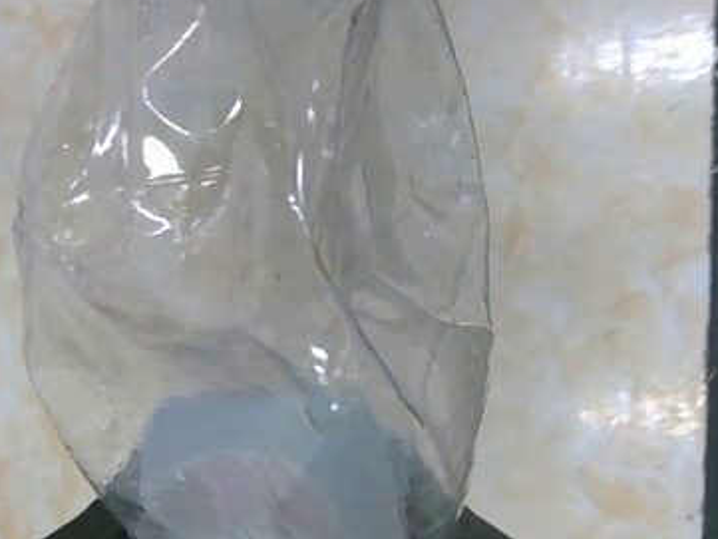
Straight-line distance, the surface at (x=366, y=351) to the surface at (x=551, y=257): 0.24 meters.
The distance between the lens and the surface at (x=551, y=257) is 0.31 meters.
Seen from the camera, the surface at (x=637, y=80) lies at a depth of 0.31 meters.
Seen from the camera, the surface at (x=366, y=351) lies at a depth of 0.08 meters.
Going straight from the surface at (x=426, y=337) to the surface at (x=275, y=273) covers 0.02 meters.
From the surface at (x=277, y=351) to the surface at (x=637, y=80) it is 0.27 meters.
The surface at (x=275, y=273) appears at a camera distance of 0.08 meters.
